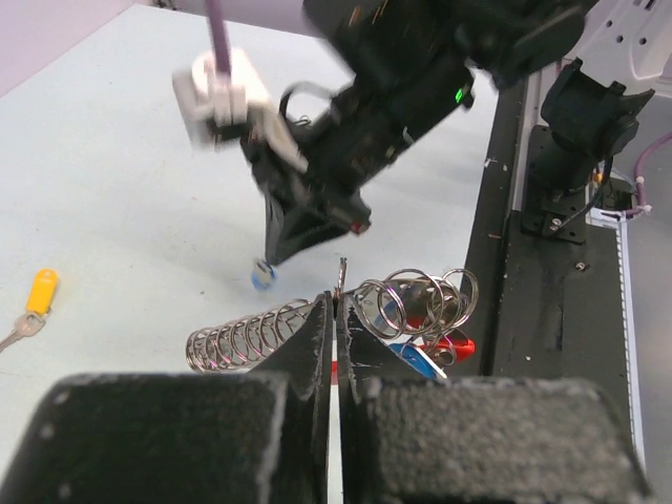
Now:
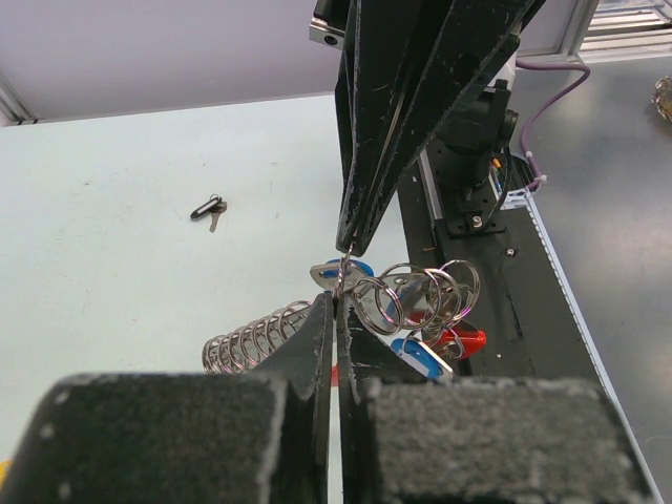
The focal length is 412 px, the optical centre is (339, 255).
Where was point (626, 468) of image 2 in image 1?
on the gripper
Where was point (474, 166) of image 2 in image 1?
[574, 171]
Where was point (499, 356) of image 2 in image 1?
[528, 359]
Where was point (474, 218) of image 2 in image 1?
[553, 220]
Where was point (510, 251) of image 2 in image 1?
[581, 265]
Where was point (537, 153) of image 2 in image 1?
[649, 183]
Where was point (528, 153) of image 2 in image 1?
[639, 179]
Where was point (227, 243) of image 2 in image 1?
hidden
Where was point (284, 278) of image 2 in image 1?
hidden
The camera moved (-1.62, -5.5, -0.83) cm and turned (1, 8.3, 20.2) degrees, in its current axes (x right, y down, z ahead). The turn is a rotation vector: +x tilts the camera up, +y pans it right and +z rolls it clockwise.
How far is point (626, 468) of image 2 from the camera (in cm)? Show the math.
In image 1: it moves with the camera, so can't triangulate
Estimated depth ≈ 3.0 cm
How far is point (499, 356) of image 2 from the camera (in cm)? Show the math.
In image 1: (528, 359)
Lens distortion: small
With the camera's turn undone = (528, 359) rotated by (-1, -8.3, -20.2) degrees = (485, 302)
Parallax in y = 302 − 356 = -54 px
Pixels from centre = 302 − 255 = 47 px
Depth = (focal length × move down − pixels from centre × move ahead) / parallax = (412 × (-5.5) − 47 × (-0.83)) / (-54) = (-2266 − (-39.01)) / (-54) = -2226.99 / (-54) = 41.2 cm
